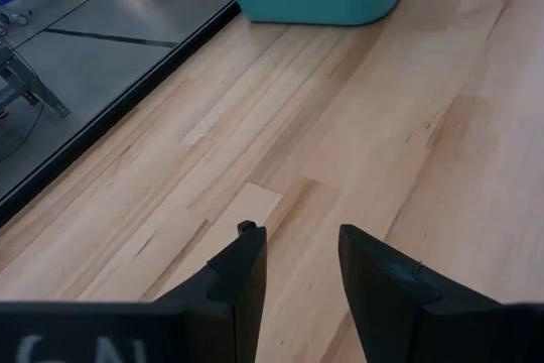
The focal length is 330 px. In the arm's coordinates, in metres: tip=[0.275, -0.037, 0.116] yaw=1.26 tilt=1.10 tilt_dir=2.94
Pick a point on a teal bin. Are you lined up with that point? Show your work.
Teal bin: at (359, 15)
Where the gripper would land if lowered straight down: (339, 352)
Offset right in the image ~ 0.078 m
Offset up in the image ~ 0.398 m
Image right, in the arm's axes = (cos(yaw), sin(yaw)) = (cos(1.26), sin(1.26)) = (0.306, 0.952)
Image up, in the arm's axes = (-sin(yaw), cos(yaw)) = (-0.952, 0.306)
Move = offset right * image right + offset up * image up = 0.078 * (0.306, 0.952) + 0.398 * (-0.952, 0.306) = (-0.355, 0.196) m
Goal = tip + move = (0.275, -0.037) + (-0.355, 0.196) = (-0.080, 0.159) m
Length of the move = sqrt((-0.355)**2 + 0.196**2) = 0.406 m
Lined up (within 0.02 m)? 0.406 >= 0.02, so no
